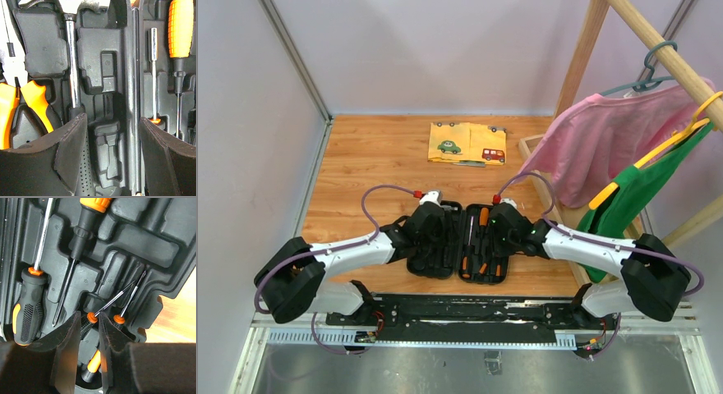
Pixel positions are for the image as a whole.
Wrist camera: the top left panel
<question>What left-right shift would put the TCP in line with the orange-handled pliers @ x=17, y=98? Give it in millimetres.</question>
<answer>left by 77</answer>
